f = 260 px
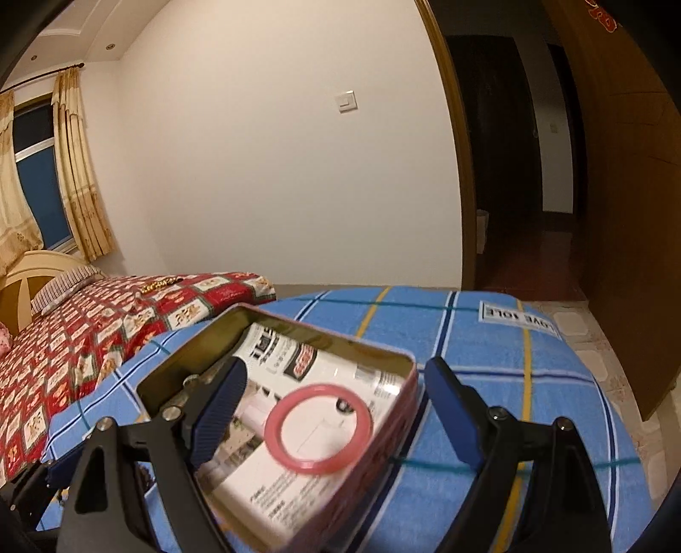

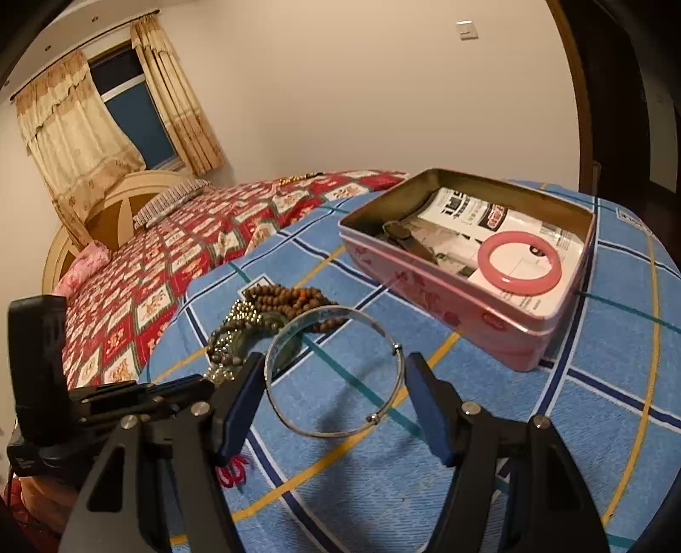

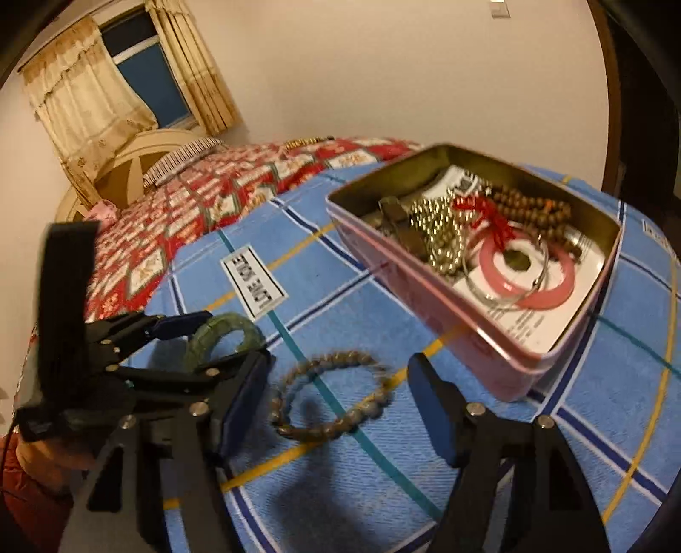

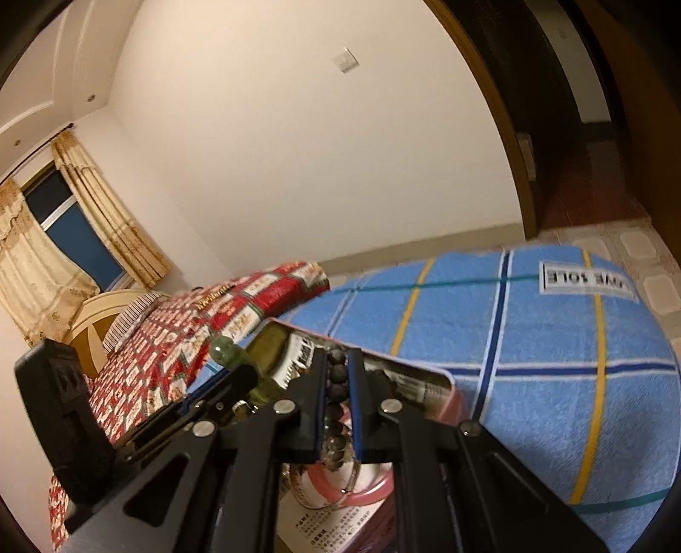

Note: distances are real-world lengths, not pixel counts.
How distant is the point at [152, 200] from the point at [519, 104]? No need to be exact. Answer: approximately 299 cm
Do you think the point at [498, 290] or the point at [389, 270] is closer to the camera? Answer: the point at [498, 290]
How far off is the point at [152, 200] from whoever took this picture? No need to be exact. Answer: approximately 181 cm
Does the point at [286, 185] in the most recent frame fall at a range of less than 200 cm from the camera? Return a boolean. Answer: true
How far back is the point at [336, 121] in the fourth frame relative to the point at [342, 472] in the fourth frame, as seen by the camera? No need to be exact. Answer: approximately 84 cm
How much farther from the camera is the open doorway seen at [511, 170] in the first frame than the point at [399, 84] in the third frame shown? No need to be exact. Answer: 84 cm
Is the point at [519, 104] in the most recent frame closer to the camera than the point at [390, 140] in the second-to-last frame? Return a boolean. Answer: false
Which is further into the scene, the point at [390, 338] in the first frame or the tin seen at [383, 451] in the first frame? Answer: the point at [390, 338] in the first frame
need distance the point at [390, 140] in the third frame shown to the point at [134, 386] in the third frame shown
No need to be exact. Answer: approximately 62 cm
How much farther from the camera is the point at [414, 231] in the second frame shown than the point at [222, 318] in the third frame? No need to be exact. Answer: 7 cm
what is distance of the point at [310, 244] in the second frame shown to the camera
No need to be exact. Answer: approximately 30 cm
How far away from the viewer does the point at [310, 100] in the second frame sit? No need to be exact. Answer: approximately 138 cm
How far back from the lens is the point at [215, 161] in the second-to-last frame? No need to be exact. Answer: approximately 102 cm
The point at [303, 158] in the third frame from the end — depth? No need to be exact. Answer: approximately 184 cm
